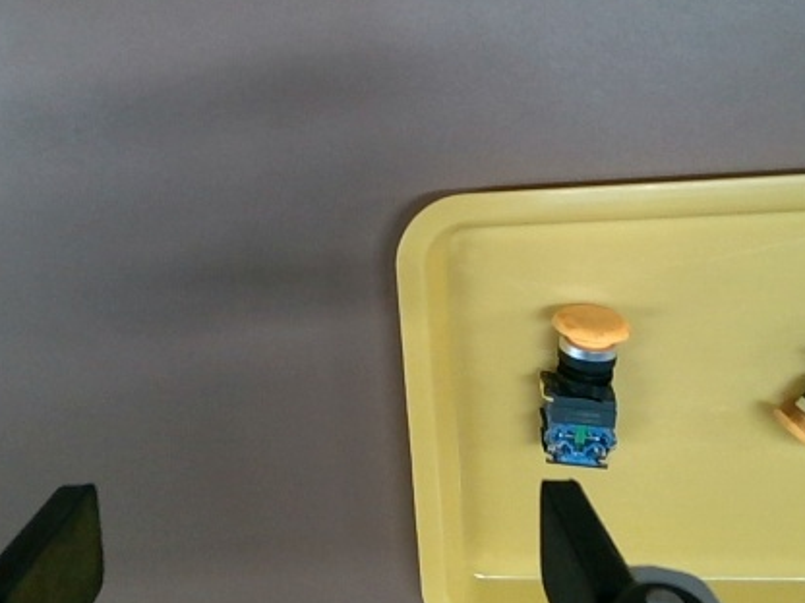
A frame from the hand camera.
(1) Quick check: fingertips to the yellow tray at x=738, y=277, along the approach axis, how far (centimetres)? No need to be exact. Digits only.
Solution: 22
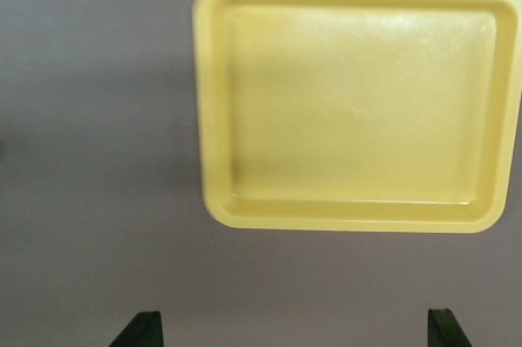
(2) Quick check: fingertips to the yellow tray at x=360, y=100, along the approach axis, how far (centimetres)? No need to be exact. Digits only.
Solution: 34
